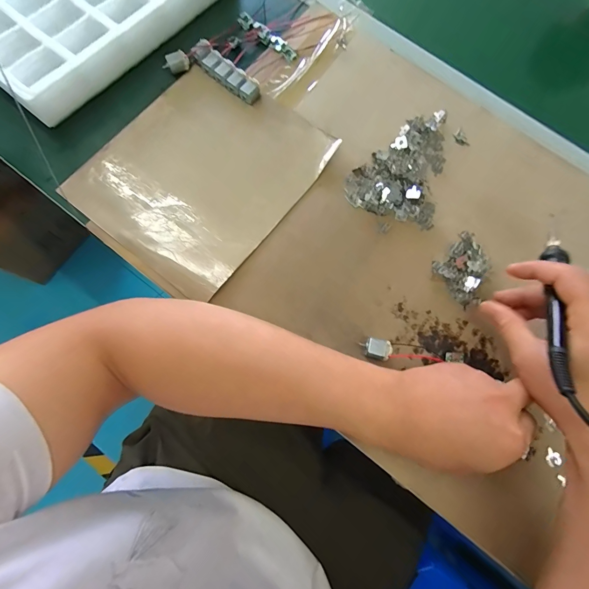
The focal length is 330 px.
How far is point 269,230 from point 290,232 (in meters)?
0.022

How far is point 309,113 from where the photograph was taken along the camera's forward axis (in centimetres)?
38.9

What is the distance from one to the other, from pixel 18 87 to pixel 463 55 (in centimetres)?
145.2

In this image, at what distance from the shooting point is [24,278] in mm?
1063

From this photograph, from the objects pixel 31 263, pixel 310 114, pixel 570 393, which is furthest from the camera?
pixel 31 263

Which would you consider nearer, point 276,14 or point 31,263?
point 276,14

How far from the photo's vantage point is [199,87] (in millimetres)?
389

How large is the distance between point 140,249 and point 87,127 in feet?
0.567

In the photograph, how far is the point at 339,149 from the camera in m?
0.376

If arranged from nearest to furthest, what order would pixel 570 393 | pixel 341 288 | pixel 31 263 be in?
pixel 570 393
pixel 341 288
pixel 31 263

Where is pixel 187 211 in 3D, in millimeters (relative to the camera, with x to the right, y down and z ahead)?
(-114, -89, 358)

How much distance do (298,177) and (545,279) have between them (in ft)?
0.828

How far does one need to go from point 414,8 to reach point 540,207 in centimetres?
139.5

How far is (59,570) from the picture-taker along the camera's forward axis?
0.197m

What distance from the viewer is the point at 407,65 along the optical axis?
1.367ft

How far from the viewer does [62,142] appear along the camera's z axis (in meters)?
0.382

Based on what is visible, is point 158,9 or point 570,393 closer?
point 570,393

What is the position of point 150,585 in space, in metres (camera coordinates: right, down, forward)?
(-0.111, 0.226, 0.260)

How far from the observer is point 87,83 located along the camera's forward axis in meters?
0.366

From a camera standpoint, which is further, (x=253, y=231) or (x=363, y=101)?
(x=363, y=101)

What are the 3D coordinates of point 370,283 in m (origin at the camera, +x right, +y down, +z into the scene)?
(0.080, -0.011, 0.351)

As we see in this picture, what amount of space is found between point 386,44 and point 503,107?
0.549 ft

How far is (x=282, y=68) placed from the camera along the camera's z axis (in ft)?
1.327
